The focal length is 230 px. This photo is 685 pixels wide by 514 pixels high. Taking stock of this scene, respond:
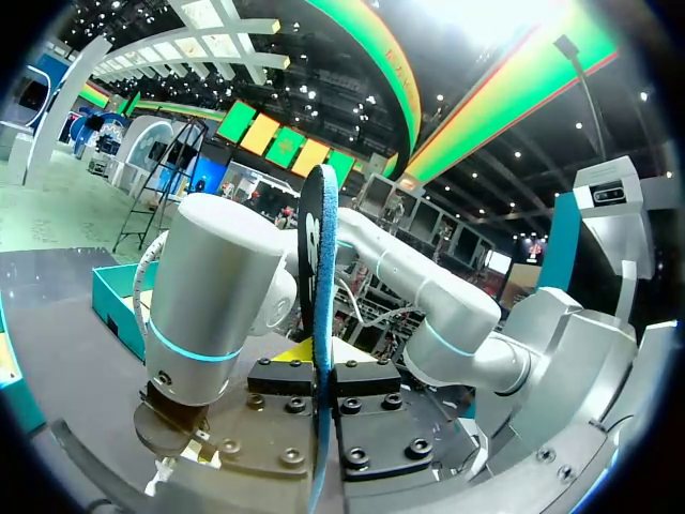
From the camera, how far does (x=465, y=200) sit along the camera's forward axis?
6331 millimetres

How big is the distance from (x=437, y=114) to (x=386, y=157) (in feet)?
8.43

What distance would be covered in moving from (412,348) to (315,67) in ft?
19.97

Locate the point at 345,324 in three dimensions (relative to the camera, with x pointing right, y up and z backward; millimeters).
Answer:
(125, -765, -2436)

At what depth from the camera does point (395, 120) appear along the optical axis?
433.9cm

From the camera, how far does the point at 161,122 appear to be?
12.970 feet

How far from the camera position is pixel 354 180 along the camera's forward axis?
22.087 feet

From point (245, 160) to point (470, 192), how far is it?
7140 mm

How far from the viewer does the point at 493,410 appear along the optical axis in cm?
32.9

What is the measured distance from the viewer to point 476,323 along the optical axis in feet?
0.98

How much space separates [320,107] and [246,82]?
2481 millimetres

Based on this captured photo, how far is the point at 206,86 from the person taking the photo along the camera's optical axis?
5327 millimetres

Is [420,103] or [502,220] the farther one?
[502,220]

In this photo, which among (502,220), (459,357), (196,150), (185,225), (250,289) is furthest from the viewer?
(502,220)

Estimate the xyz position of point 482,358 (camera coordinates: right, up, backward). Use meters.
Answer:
(0.268, -0.185, -0.315)

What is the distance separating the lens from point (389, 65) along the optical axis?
120.67 inches

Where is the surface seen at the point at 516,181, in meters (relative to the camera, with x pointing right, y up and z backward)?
(4.780, 1.949, -4.257)

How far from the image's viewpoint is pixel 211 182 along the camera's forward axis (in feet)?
20.46

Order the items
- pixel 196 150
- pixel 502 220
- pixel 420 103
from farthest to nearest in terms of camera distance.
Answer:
pixel 502 220 > pixel 420 103 > pixel 196 150

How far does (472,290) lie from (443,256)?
2.29 m

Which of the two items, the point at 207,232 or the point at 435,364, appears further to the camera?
the point at 435,364

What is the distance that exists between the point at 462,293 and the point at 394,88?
471.2cm
